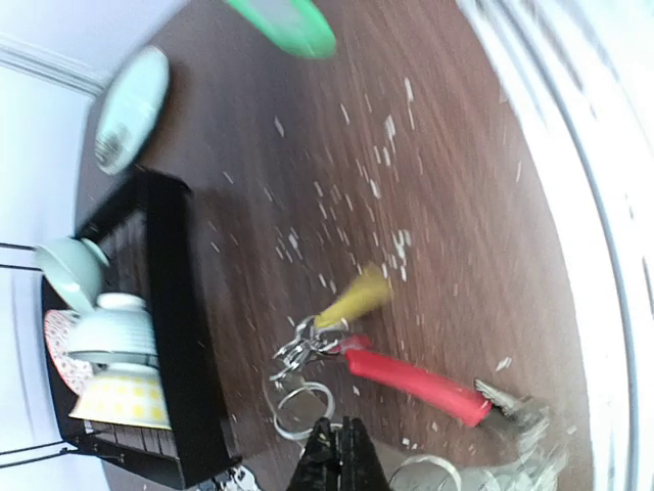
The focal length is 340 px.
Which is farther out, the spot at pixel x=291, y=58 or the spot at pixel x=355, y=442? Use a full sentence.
Between the spot at pixel x=291, y=58 and the spot at pixel x=355, y=442, the greater distance from the camera belongs to the spot at pixel x=291, y=58.
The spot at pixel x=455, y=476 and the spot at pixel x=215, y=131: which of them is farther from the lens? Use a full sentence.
Looking at the spot at pixel x=455, y=476 and the spot at pixel x=215, y=131, the one further back is the spot at pixel x=215, y=131.
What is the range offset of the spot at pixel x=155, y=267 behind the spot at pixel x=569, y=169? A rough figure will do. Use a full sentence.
Relative to the spot at pixel x=569, y=169, the spot at pixel x=155, y=267 is further back by 84 millimeters.
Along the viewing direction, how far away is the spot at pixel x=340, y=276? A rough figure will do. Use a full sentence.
The camera is separated from the spot at pixel x=340, y=276 by 243 millimeters.
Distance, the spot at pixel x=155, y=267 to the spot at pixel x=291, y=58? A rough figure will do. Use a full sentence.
A string stretched from the spot at pixel x=155, y=267 to the spot at pixel x=291, y=58 would measure 224 millimeters.
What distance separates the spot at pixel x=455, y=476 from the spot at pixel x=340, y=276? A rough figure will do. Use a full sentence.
The estimated distance from the spot at pixel x=340, y=276 to the spot at pixel x=455, y=476 is 162 millimeters.
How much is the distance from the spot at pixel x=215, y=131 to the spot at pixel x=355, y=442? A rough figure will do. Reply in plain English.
Straight-line distance, the spot at pixel x=215, y=131 to the spot at pixel x=355, y=442: 333 millimeters.
